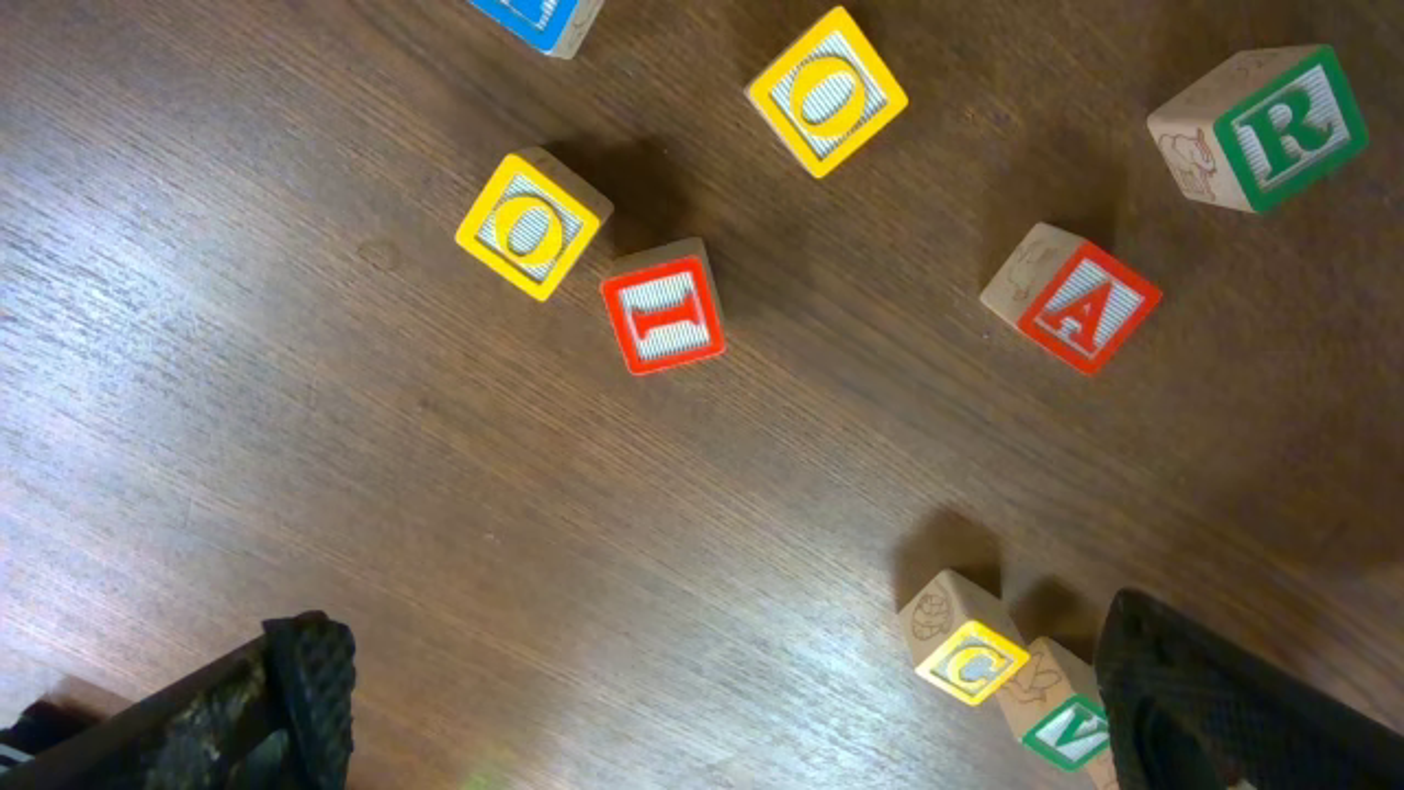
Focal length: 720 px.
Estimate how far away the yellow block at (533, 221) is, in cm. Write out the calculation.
Actual size: about 3.1 cm
Edge pixels: (486, 187), (580, 256)
Size in the image = sqrt((580 - 486)^2 + (256 - 187)^2) = 117 px
Depth = focal length * actual size / size in the image = 720 * 3.1 / 117 = 19.1 cm
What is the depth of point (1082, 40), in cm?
20.1
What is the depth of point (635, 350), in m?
0.208
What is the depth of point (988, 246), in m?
0.224
